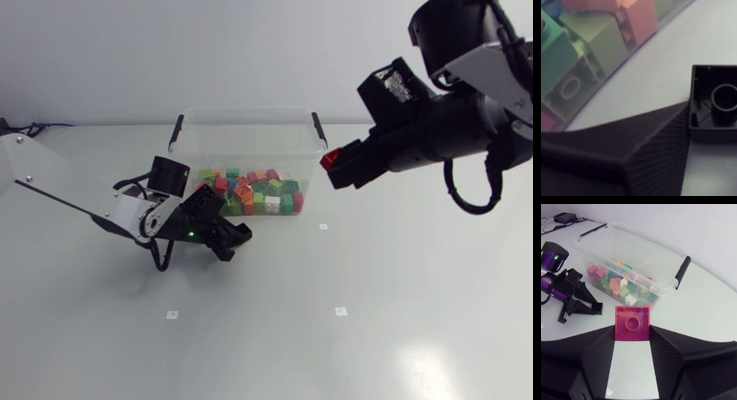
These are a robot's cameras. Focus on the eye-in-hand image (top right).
the surface at (595, 117) rearward offset from the surface at (585, 8) (inches)	1.5
the black brick located at (726, 95) depth (inches)	4.2
the surface at (604, 53) camera depth (inches)	5.1
